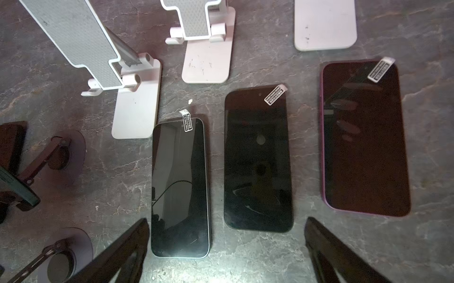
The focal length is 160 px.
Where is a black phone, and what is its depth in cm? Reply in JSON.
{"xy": [257, 176], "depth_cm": 17.3}
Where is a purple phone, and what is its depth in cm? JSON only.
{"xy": [364, 169], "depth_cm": 15.4}
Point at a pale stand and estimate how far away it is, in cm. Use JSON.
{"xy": [207, 18], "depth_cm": 16.8}
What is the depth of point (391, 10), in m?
0.187
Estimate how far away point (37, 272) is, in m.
0.211
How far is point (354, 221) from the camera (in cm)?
15.4
